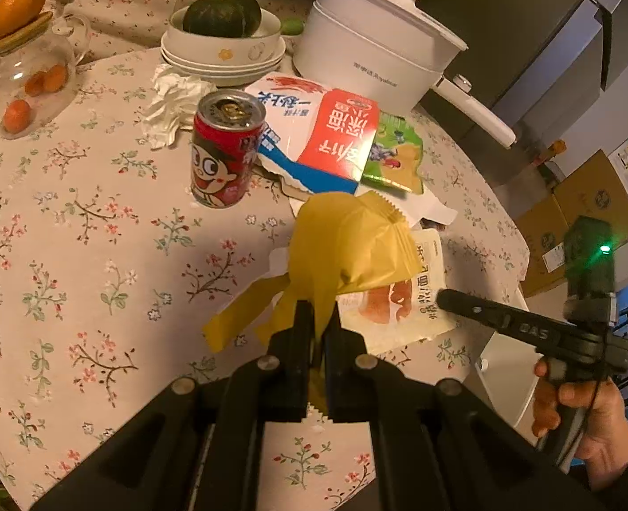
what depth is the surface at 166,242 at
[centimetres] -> About 18.8 centimetres.
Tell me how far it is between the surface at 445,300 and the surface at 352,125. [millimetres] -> 170 millimetres
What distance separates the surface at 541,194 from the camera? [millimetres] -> The camera is 1533 millimetres from the surface at 541,194.
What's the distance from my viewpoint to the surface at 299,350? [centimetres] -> That's 8.5 centimetres.
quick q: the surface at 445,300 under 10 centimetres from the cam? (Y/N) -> N
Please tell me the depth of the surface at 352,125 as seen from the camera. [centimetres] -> The depth is 21.1 centimetres.
